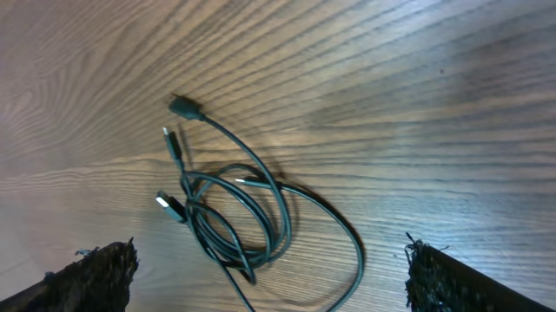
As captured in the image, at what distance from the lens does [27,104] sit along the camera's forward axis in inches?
16.70

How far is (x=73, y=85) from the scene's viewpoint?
33.6 centimetres

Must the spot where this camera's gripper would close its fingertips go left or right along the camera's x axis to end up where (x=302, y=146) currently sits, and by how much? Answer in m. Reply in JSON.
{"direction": "right", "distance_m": 0.020}

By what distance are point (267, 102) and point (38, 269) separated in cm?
90.0

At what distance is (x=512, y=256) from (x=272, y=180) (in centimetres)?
15.3

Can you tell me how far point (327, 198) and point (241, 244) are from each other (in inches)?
4.53

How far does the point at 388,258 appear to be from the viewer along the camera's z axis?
0.198 metres

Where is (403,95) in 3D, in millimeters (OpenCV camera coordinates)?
(72, -33, 157)

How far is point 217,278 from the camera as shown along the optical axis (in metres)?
0.321

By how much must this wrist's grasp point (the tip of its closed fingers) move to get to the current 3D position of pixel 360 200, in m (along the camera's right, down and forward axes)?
(0.059, -0.003, 0.099)

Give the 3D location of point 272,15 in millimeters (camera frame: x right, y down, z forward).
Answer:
(-2, -90, 180)

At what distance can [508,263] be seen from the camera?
159mm

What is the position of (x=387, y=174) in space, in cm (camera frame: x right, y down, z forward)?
(7.1, 1.3, 17.7)

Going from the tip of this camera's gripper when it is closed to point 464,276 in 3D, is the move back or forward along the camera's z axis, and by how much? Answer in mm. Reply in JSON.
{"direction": "back", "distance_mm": 24}

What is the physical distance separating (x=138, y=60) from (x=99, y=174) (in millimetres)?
200

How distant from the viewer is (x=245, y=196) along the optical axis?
0.230 m

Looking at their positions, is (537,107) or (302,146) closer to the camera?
(537,107)

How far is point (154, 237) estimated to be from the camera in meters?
0.363

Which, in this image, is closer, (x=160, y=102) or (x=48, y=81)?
(x=160, y=102)

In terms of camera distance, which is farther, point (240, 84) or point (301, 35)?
point (240, 84)

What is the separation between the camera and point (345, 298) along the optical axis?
0.722ft

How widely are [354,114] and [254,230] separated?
0.144 m

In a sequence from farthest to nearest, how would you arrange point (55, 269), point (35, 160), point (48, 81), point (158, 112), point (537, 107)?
point (55, 269) → point (35, 160) → point (48, 81) → point (158, 112) → point (537, 107)

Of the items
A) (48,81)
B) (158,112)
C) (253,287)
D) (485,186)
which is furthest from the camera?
(48,81)

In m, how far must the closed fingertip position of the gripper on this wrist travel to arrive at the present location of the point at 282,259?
0.171

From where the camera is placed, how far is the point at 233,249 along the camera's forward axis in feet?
0.913

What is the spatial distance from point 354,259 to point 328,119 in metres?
0.110
